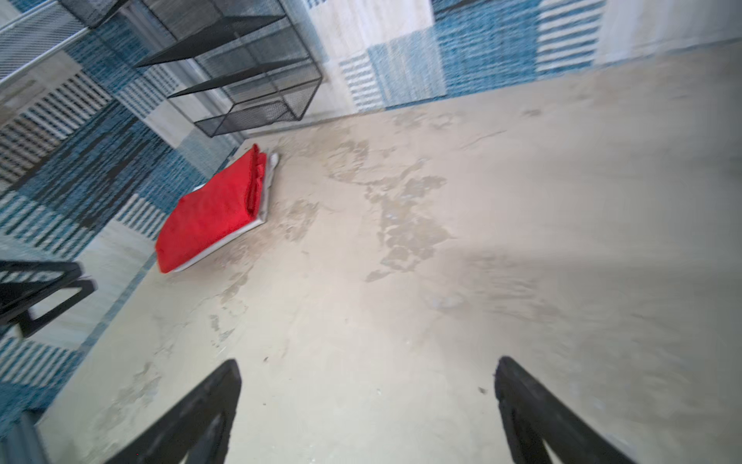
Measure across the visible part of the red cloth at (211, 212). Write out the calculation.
Physical size: about 25.8 cm
Edge pixels: (157, 253), (264, 174)
Size in the image = sqrt((264 - 157)^2 + (253 - 174)^2) = 133 px
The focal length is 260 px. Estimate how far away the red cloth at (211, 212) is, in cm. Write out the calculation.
Depth = focal length * physical size / size in the image = 260 * 25.8 / 133 = 50.4 cm
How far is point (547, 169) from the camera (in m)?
0.31
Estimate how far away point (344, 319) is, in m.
0.32
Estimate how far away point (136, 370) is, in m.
0.43
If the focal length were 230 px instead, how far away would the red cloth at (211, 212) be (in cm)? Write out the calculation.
Depth = focal length * physical size / size in the image = 230 * 25.8 / 133 = 44.6 cm
